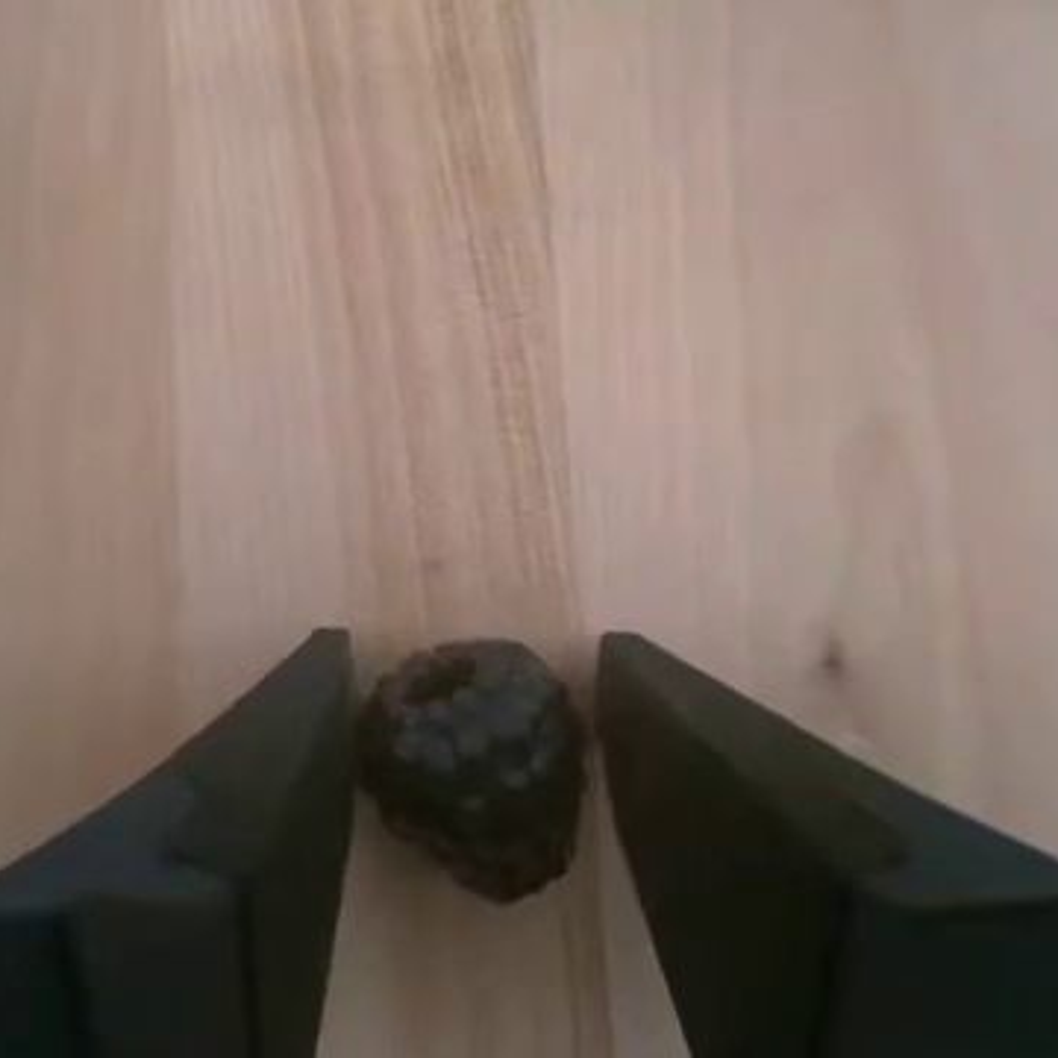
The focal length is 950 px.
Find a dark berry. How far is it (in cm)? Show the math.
Position in the image: (474, 774)
Opposite edges: (470, 642), (470, 889)
Size in pixels = 889 - 642 = 247 px
True size ~ 2.3 cm
Distance = focal length * true size / size in pixels = 950 * 2.3 / 247 = 8.8 cm
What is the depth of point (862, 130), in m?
0.114
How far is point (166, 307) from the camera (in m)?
0.108
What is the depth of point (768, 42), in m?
0.115
